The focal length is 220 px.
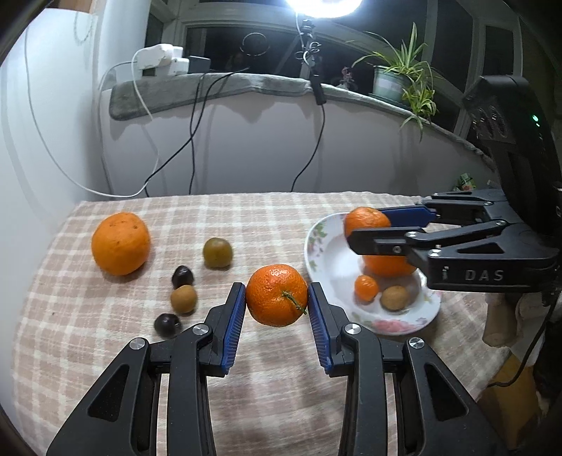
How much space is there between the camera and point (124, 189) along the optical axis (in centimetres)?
43.3

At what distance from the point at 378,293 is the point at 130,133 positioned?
21.14 inches

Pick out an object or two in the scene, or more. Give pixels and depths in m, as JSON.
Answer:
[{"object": "stemmed mandarin", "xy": [276, 295], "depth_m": 0.109}, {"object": "brown round fruit", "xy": [183, 298], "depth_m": 0.173}, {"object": "greenish fruit", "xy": [217, 252], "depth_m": 0.216}, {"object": "potted plant", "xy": [397, 76], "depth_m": 0.417}, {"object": "grey-padded ledge", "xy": [217, 87], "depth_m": 0.344}, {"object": "dark plum-like fruit", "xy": [182, 275], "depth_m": 0.192}]

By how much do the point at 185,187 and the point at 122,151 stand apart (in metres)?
0.186

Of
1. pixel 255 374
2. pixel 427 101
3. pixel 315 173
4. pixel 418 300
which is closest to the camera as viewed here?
pixel 255 374

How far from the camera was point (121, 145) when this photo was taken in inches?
14.31

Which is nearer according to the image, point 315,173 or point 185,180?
point 185,180

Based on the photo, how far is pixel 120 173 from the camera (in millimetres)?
405

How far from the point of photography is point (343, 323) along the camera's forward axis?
0.279 ft

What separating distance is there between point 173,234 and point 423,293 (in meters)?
0.316

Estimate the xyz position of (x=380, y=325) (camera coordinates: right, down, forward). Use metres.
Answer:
(0.092, 0.082, 0.165)

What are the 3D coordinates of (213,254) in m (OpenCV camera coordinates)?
(-0.066, 0.022, 0.215)

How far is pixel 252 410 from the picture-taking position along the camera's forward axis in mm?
122

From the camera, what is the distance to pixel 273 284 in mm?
112

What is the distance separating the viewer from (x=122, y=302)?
17.0 centimetres

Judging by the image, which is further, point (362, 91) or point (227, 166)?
point (362, 91)

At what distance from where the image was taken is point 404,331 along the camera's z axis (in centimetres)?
15.5

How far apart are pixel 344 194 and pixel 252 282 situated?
33.1 centimetres
